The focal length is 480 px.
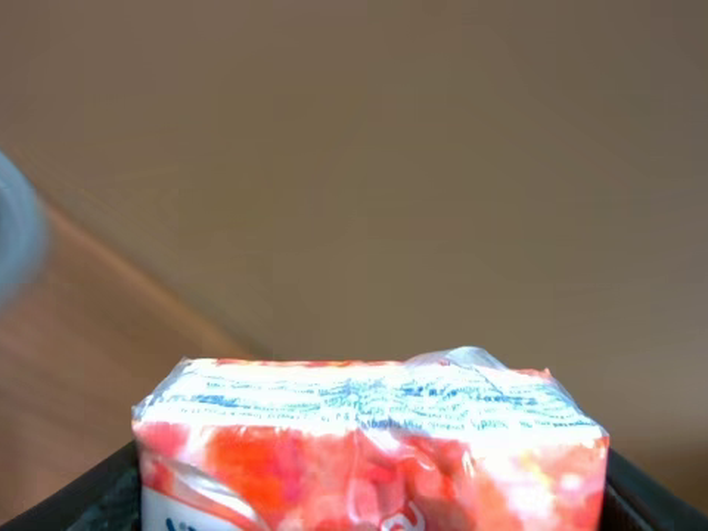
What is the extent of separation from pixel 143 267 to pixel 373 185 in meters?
0.358

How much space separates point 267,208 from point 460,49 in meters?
0.303

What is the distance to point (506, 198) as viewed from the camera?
1.920ft

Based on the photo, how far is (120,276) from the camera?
0.664 m

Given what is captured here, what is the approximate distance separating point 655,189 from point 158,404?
0.633 m

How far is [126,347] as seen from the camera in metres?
0.610

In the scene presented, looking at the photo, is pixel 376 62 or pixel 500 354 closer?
pixel 376 62

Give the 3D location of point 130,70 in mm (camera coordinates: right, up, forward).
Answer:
(-252, 221, 544)

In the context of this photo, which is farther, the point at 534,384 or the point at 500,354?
the point at 500,354

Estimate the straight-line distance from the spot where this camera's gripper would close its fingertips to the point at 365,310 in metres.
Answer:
0.616

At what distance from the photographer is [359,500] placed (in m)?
0.066

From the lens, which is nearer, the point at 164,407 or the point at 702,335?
the point at 164,407

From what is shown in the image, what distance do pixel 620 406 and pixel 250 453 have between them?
33.86 inches

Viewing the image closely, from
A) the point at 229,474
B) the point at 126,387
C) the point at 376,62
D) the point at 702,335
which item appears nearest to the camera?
the point at 229,474

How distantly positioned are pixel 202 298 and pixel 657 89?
2.114ft

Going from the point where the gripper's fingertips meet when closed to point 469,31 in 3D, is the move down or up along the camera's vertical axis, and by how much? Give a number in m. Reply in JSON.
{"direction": "up", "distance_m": 0.274}

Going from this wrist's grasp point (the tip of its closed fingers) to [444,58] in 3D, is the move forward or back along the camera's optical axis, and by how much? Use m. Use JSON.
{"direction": "forward", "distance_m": 0.409}

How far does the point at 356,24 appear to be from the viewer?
49.5 cm

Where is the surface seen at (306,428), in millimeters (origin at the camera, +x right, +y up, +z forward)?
(-7, -23, 68)

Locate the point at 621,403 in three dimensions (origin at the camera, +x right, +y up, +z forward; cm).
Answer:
(43.8, -22.6, 76.4)

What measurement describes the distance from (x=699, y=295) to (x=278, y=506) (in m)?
0.743

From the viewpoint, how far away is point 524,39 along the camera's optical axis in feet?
1.588

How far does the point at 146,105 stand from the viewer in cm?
56.6

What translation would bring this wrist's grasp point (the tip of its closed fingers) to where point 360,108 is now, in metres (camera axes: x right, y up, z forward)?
(0.006, 0.212, 0.448)

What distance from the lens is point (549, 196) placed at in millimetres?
579

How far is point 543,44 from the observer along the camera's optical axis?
1.594 ft

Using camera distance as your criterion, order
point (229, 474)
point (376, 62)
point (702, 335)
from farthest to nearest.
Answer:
1. point (702, 335)
2. point (376, 62)
3. point (229, 474)
